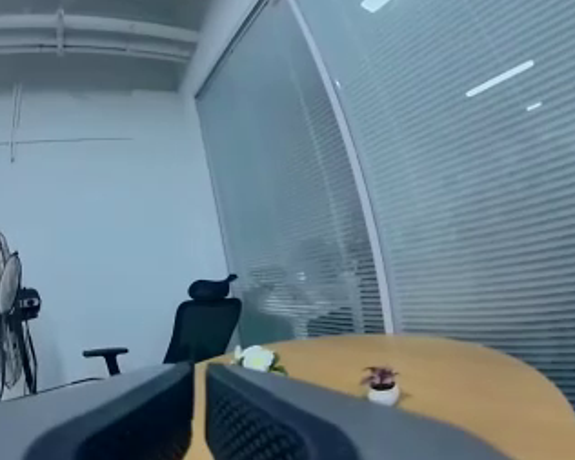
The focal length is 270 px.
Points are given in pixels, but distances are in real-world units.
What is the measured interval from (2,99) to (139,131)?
3.673 feet

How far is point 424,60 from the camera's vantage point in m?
0.79

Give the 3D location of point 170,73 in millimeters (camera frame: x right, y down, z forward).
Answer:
(-984, -1432, 2090)

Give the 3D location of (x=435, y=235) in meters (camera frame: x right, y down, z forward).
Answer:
(0.467, 0.017, 0.858)

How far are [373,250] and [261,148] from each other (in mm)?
808

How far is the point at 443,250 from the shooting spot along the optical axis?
2.770ft

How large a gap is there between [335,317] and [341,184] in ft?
1.83

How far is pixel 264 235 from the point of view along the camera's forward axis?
1501 millimetres

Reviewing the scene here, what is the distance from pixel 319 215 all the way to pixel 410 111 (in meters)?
0.54

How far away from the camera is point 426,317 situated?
2.928 ft

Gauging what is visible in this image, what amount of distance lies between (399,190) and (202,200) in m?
1.34

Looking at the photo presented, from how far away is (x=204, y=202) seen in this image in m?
1.86

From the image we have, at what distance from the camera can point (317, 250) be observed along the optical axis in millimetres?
1241

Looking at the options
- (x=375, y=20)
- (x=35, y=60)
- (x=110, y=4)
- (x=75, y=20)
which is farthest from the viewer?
(x=110, y=4)

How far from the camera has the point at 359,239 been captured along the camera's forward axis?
3.520 feet

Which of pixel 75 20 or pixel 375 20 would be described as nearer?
pixel 375 20

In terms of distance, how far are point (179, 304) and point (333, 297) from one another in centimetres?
99.6

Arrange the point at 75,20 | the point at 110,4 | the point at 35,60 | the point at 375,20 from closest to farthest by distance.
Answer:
the point at 375,20
the point at 75,20
the point at 35,60
the point at 110,4

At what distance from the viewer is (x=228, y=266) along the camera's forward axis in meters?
1.82

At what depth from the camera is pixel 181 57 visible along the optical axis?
6.026ft

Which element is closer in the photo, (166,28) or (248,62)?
(248,62)

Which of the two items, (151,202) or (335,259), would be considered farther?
(151,202)

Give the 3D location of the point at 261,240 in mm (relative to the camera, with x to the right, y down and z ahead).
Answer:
(-143, 61, 1526)
